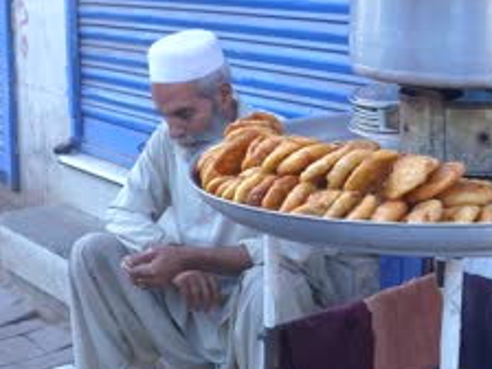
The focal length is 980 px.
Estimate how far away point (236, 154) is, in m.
2.11
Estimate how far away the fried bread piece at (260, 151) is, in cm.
203.9
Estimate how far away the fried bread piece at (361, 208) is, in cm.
175.5
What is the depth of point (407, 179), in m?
1.80
